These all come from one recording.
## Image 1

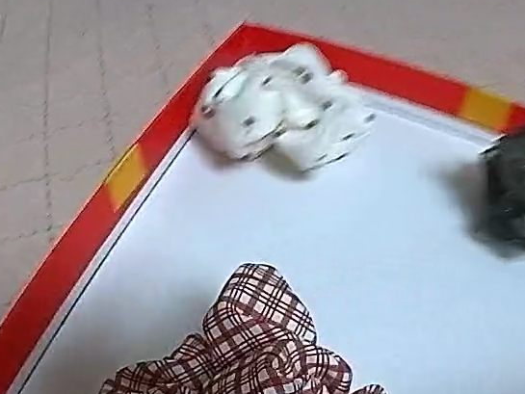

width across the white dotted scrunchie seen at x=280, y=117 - 6.0 cm.
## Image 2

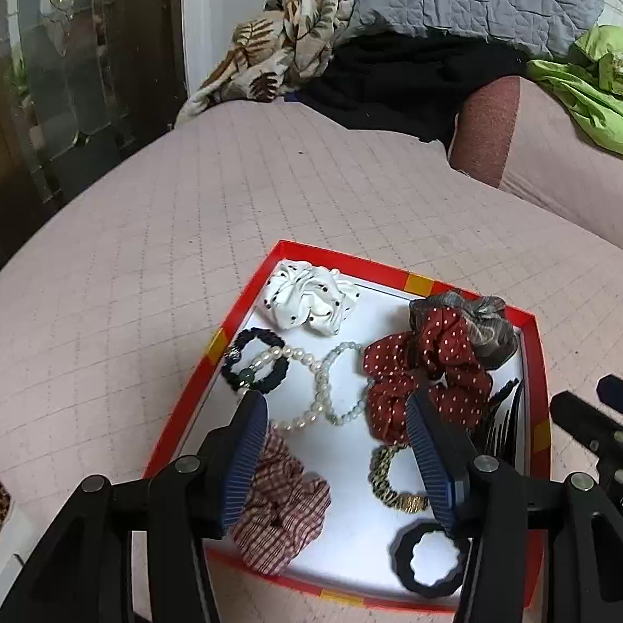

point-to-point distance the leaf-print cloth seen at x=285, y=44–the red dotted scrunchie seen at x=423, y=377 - 72.6 cm.
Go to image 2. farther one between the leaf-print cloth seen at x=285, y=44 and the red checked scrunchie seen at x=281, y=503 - The leaf-print cloth.
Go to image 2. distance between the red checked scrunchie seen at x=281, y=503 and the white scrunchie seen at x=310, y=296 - 14.4 cm.
